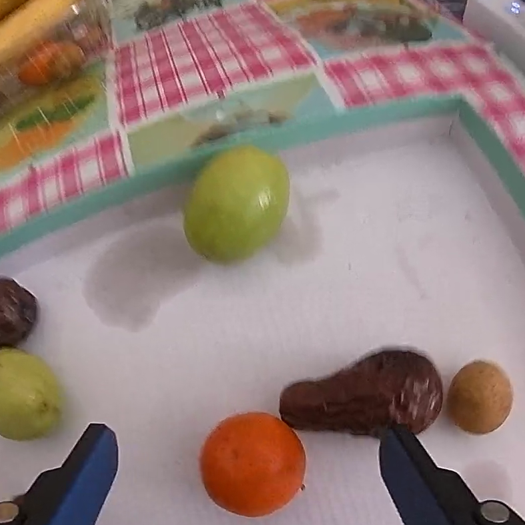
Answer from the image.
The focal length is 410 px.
In normalised coordinates running from -1 at the left edge to +1 at the right edge, is the small brown fruit at (480, 397)'s horizontal coordinate positive or negative?
Answer: Positive
Where should a robot be, left or right of the long dark avocado, to pull it away from the side edge of the picture it's nearest?
Answer: Left
Would rotating the camera to the right push the long dark avocado further from the centre of view?
Answer: No
If the round green fruit at (236, 213) were turned to face toward the small brown fruit at (480, 397), which way would it face in the image, right or left?
Answer: Right
Viewed upside down, would the round green fruit at (236, 213) look lower in the photo than the small brown fruit at (480, 397)?
Answer: Yes
